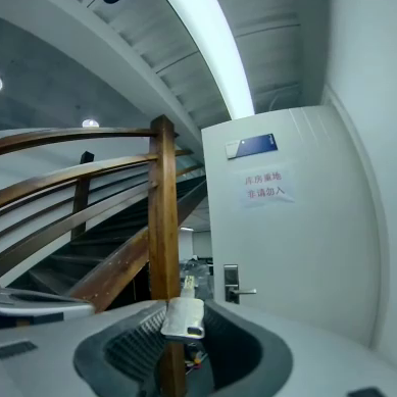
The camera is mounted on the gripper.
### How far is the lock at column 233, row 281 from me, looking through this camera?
That's 68.3 cm.

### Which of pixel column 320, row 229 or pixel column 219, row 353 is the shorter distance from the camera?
The nearer one is pixel column 219, row 353.

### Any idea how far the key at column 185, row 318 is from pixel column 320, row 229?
Looks like 78.0 cm.

